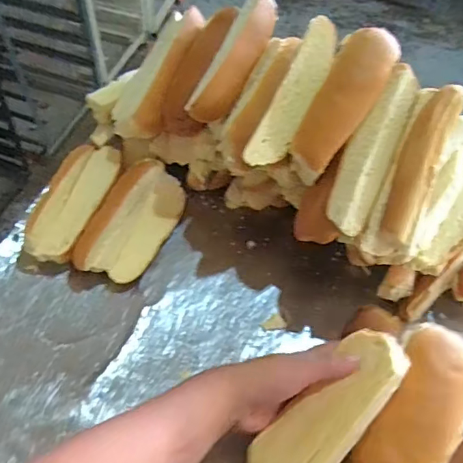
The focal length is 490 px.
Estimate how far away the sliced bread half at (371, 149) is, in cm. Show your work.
Edge pixels: (406, 63), (340, 230)
Physical size: about 16.6 cm
Apparent size = sqrt((406 - 340)^2 + (230 - 63)^2) = 180 px
Depth = focal length * physical size / apparent size = 490 * 16.6 / 180 = 45.2 cm
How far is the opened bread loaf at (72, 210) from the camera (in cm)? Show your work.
Edge pixels: (107, 146), (37, 260)
Physical size: about 15.9 cm
Apparent size = sqrt((107 - 37)^2 + (260 - 146)^2) = 134 px
Depth = focal length * physical size / apparent size = 490 * 15.9 / 134 = 58.1 cm
